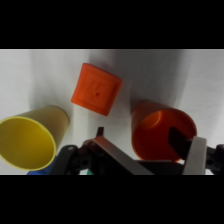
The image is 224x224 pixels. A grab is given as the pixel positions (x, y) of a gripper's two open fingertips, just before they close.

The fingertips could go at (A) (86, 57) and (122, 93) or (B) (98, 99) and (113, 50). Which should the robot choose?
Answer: A

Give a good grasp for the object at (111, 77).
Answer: [[74, 78], [121, 98]]

